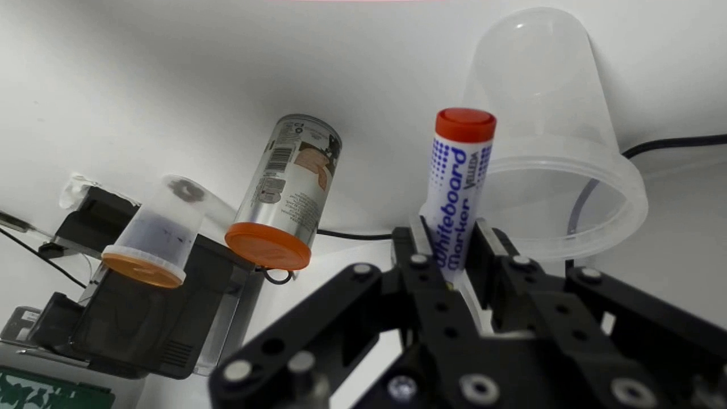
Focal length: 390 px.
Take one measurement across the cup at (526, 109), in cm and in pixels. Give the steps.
True span: about 16.0 cm
Edges: (494, 25), (583, 257)
Apparent span = sqrt((583 - 494)^2 + (257 - 25)^2) = 248 px
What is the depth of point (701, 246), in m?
0.298
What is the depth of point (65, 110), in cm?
47.1
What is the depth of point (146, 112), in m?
0.435
